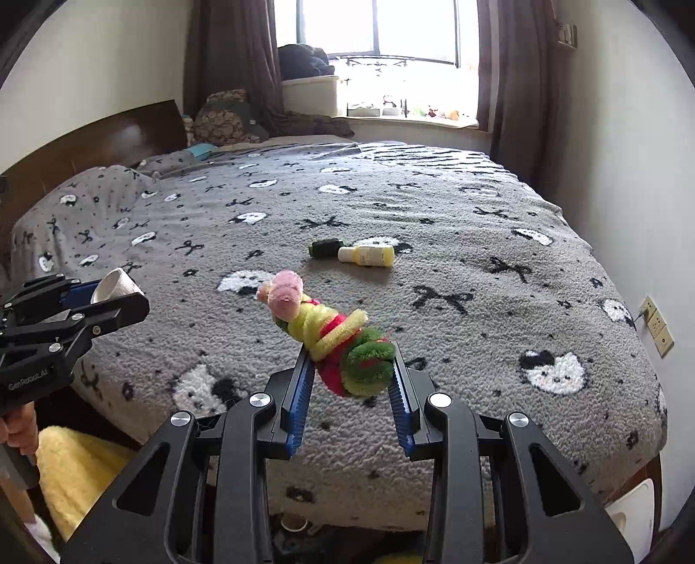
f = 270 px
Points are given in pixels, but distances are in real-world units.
How far does point (531, 329) sit from point (342, 377)? Round it. Tell me briefly.
Answer:
Looks like 29 cm.
Give an estimate of the distance between point (179, 113) and point (341, 486). Round it. Tell me briefly.
Answer:
I get 214 cm.
Okay, point (339, 478) versus point (531, 329): which one's closer to the camera? Tell me briefly.
Answer:
It looks like point (339, 478) is nearer.
Report the depth value at point (333, 328). Round it. Tell me briefly.
Answer:
Around 11 cm.
depth from camera for point (342, 377)
Round it. Tell me briefly.
Answer:
10 cm from the camera.
Tell me how far into the scene point (341, 486) sits, measured from the camera. Round it. Tell me briefly.
Answer:
Its depth is about 18 cm.
quick q: point (179, 113) farther from cam than point (210, 165)? Yes or no?
Answer:
yes
